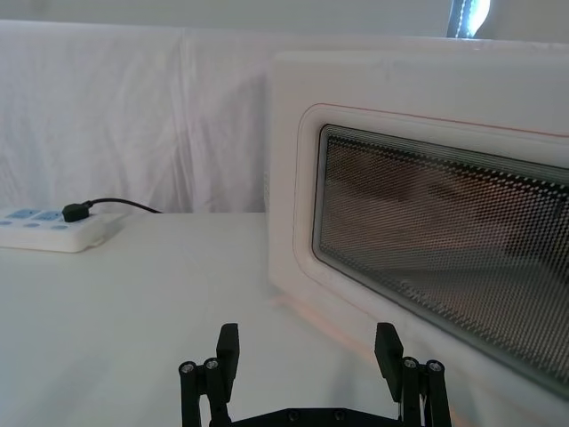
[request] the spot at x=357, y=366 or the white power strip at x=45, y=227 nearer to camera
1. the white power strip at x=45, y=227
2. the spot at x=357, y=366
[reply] 2. the spot at x=357, y=366
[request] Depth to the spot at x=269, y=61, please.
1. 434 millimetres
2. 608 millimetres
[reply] 2. 608 millimetres
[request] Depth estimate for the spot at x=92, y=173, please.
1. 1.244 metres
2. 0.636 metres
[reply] 2. 0.636 metres
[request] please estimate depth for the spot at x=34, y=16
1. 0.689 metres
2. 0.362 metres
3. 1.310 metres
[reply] 1. 0.689 metres
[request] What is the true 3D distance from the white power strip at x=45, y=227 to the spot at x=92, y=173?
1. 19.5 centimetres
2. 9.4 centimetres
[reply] 1. 19.5 centimetres
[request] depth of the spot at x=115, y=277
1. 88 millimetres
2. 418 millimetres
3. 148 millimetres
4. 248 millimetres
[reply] 2. 418 millimetres
